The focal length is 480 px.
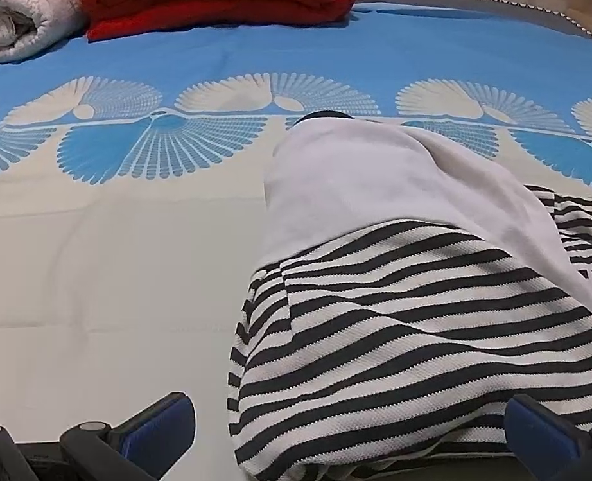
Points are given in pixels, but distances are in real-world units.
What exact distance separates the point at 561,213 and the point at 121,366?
41.3 centimetres

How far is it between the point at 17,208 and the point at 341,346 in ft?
1.362

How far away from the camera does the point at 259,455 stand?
0.230 m

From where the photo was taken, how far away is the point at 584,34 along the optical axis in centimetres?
116.1

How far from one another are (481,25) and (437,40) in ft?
0.804

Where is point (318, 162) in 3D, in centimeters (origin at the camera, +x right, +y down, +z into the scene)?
(1.5, -5.6, 34.1)

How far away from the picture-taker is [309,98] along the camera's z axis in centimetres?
65.7

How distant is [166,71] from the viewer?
74.9cm

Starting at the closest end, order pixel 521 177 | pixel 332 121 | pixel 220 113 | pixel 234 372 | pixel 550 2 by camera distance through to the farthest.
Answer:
pixel 234 372 → pixel 332 121 → pixel 521 177 → pixel 220 113 → pixel 550 2

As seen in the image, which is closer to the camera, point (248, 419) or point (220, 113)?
point (248, 419)

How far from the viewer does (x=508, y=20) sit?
3.697ft

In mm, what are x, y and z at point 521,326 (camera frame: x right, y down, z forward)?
(129, 48, 249)

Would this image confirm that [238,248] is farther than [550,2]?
No

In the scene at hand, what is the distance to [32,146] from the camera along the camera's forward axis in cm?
57.3

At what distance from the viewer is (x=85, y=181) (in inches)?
19.60

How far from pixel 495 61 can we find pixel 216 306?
0.762 meters

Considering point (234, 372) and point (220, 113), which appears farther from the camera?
point (220, 113)

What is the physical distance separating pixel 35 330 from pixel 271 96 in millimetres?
456

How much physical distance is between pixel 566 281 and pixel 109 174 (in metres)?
0.463

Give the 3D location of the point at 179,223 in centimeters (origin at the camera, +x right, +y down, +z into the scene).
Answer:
(-10.9, -1.7, 43.9)

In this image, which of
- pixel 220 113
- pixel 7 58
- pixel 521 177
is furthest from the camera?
pixel 7 58

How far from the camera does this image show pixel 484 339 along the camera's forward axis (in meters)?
0.243

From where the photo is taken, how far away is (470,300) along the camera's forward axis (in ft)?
0.845
